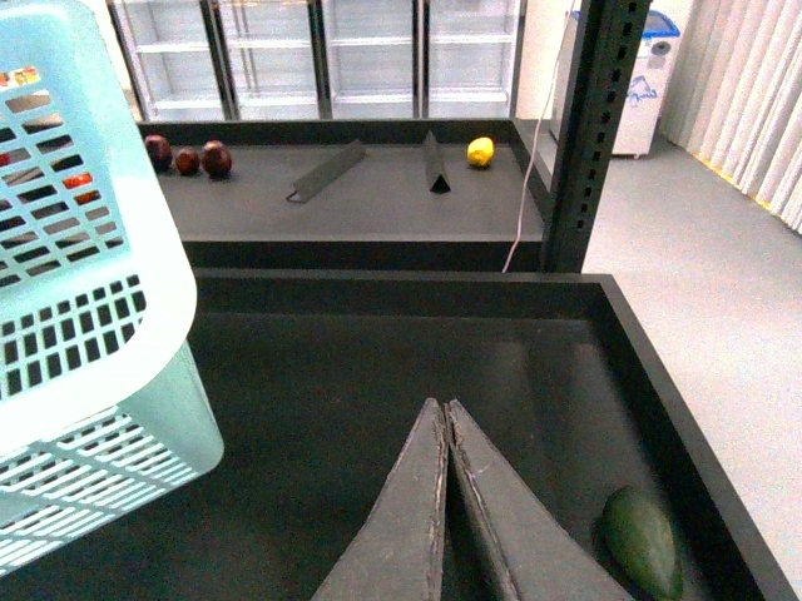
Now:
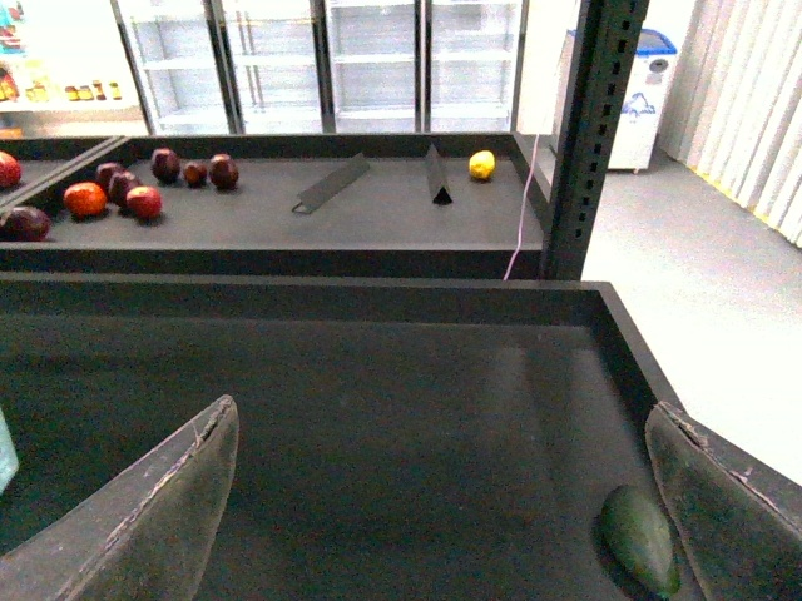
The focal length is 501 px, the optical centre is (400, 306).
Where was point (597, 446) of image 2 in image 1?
[598, 444]
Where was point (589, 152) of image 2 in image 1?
[591, 142]
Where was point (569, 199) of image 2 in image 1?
[570, 190]
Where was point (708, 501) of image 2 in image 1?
on the gripper
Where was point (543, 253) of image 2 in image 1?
[543, 244]
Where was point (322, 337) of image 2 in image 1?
[318, 331]
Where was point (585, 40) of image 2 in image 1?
[590, 24]
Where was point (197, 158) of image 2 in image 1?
[189, 145]
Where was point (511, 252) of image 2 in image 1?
[511, 243]
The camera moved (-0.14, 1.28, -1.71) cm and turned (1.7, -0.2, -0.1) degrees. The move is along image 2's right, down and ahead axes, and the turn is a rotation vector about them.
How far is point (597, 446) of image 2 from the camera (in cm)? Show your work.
Match in image 1: (598, 444)
Lens distortion: small
With the camera's turn undone = (598, 444) rotated by (-1.7, 0.2, 0.1) degrees = (602, 461)
Disparity in y = 461 - 446 = 15 px
Pixels from centre = 461 - 306 = 155 px
Depth = (focal length × move down - pixels from centre × move ahead) / disparity = (501 × 1.28 - 155 × (-1.71)) / 15 = (641.28 - (-265.05)) / 15 = 906.33 / 15 = 60.4 cm
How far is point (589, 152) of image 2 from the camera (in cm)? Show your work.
Match in image 1: (591, 142)
Lens distortion: small
With the camera's turn undone = (591, 142) rotated by (-1.7, 0.2, 0.1) degrees = (592, 158)
Disparity in y = 158 - 152 = 6 px, too small to triangulate
Estimated depth ≈ 68.3 cm
